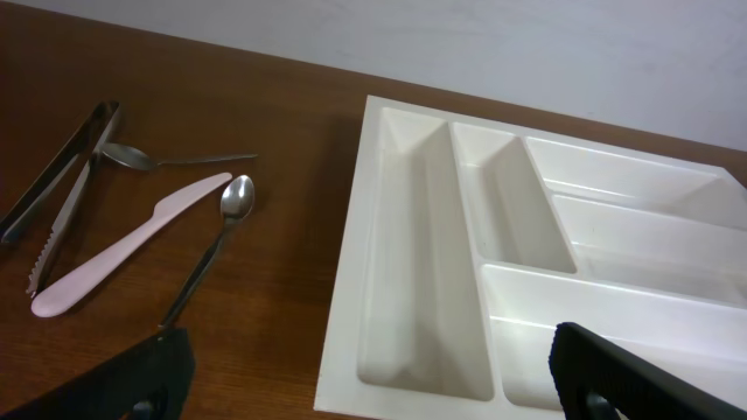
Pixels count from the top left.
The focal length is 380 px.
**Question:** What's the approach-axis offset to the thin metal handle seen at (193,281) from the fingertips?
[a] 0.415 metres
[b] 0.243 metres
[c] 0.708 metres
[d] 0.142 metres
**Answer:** [d] 0.142 metres

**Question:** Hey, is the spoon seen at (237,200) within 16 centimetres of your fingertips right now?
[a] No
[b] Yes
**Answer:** [a] No

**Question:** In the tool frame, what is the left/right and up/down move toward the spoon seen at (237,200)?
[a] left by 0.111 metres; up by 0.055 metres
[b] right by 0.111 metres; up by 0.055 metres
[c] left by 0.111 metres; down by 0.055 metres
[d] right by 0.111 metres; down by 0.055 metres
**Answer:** [c] left by 0.111 metres; down by 0.055 metres

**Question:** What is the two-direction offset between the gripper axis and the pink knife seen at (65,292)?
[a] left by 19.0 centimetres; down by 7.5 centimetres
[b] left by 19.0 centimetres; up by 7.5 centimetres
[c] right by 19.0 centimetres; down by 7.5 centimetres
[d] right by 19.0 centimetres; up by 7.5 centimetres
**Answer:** [a] left by 19.0 centimetres; down by 7.5 centimetres

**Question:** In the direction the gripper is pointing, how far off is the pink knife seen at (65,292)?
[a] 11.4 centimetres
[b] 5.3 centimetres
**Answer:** [a] 11.4 centimetres

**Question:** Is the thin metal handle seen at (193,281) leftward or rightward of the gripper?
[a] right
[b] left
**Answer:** [b] left

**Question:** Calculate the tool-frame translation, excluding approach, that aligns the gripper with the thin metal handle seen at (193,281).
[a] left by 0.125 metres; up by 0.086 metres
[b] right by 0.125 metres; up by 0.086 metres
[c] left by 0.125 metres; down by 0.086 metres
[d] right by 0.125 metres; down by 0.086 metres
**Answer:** [c] left by 0.125 metres; down by 0.086 metres

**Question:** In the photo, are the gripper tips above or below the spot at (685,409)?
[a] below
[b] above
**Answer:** [b] above

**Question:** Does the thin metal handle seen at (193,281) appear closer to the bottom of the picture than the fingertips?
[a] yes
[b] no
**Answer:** [b] no

